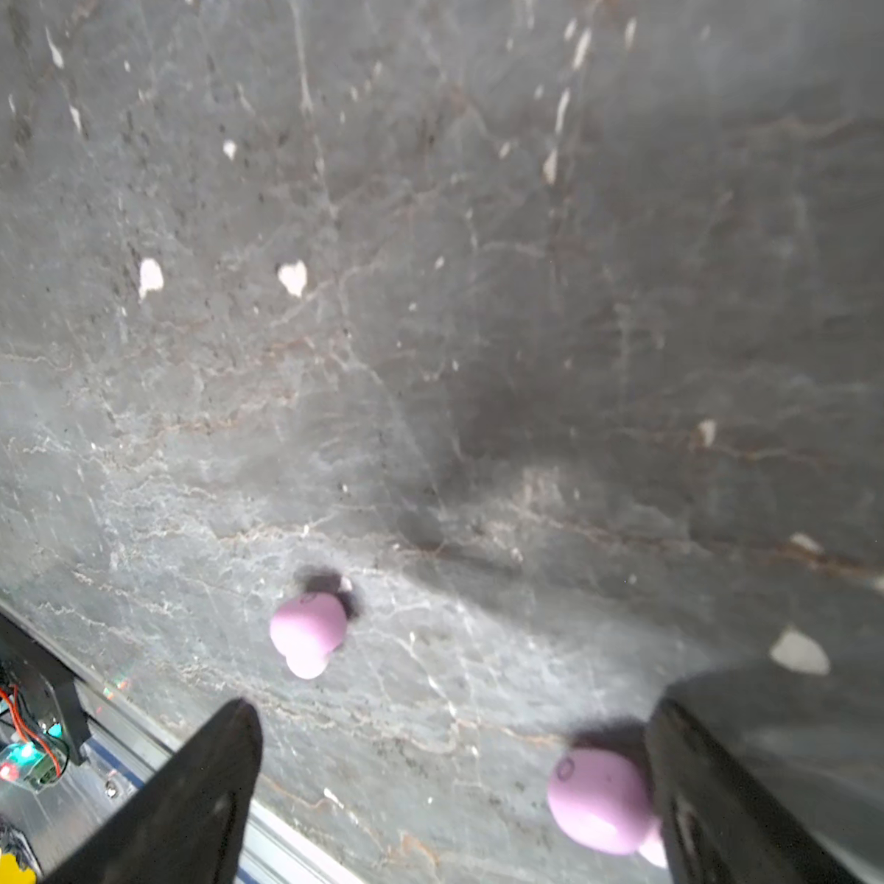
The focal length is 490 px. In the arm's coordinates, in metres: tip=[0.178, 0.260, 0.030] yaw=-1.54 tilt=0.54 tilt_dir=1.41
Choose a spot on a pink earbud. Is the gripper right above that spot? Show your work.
Pink earbud: at (311, 618)
Where the gripper would land: (498, 652)
Offset right in the picture ≈ -0.046 m
Offset up in the picture ≈ -0.003 m
Picture right, in the arm's axes = (cos(yaw), sin(yaw)) = (cos(-1.54), sin(-1.54)) = (0.031, -1.000)
Picture up, in the arm's axes = (-sin(yaw), cos(yaw)) = (1.000, 0.031)
Move = offset right · picture right + offset up · picture up = -0.046 · (0.031, -1.000) + (-0.003) · (1.000, 0.031) = (-0.004, 0.046) m
New position = tip + move = (0.178, 0.260) + (-0.004, 0.046) = (0.174, 0.306) m
Length of the move = √((-0.004)² + 0.046²) = 0.046 m
Lined up (within 0.02 m)? 0.046 ≥ 0.02, so no
